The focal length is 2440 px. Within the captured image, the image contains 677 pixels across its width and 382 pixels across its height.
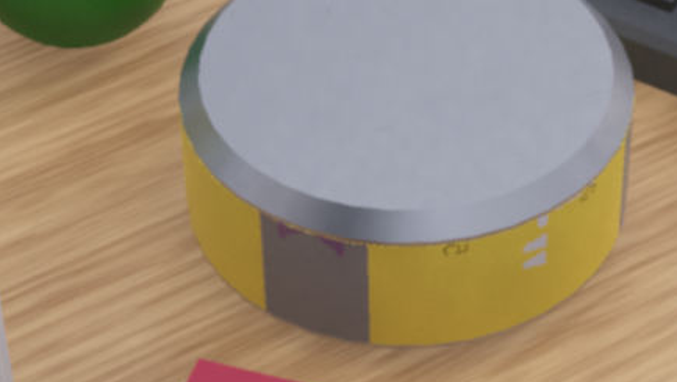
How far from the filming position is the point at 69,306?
45.9 cm

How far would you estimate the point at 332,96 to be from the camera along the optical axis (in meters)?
0.45

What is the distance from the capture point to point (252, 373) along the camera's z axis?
0.41 m

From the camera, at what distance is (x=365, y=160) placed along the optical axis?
435 millimetres

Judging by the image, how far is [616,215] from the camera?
455mm

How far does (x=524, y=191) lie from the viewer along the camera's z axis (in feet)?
1.41

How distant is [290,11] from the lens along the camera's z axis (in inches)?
18.33

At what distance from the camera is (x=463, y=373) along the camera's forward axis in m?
0.44

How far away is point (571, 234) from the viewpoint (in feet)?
1.44
